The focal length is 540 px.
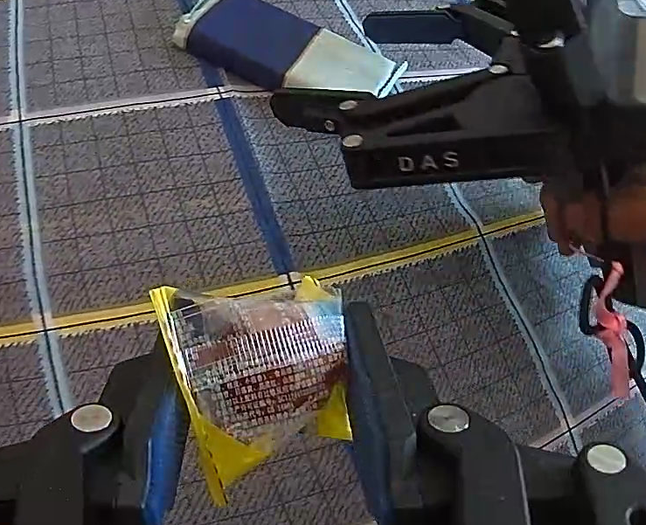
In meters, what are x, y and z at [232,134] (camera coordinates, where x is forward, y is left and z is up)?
(0.254, 0.044, 0.062)

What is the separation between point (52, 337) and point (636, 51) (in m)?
0.253

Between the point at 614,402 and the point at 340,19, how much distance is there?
0.909 ft

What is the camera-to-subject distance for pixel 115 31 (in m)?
0.265

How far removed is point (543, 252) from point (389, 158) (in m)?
0.135

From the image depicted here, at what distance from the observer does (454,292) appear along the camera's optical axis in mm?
249

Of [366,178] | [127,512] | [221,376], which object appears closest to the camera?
[127,512]

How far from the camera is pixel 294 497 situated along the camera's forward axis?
19.1cm

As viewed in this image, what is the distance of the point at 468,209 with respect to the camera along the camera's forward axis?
27.3 centimetres

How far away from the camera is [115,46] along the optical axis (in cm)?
26.1

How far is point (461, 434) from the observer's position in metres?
0.077

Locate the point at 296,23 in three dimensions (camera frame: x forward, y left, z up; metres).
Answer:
(0.281, 0.013, 0.134)

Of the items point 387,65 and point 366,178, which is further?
point 387,65

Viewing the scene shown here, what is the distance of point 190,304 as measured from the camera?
0.350 ft

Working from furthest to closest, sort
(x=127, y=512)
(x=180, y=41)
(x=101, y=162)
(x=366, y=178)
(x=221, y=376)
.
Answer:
(x=180, y=41)
(x=101, y=162)
(x=366, y=178)
(x=221, y=376)
(x=127, y=512)

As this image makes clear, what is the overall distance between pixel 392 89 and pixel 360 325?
0.741ft

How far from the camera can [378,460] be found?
0.077 meters

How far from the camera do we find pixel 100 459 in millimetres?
72

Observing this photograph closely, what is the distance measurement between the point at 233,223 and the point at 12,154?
4.37 inches

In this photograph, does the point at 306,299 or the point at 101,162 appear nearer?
the point at 306,299

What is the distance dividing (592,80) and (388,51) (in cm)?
18.0

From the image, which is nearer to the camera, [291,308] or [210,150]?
[291,308]

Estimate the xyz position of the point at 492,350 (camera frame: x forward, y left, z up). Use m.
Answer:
(0.241, -0.079, -0.043)
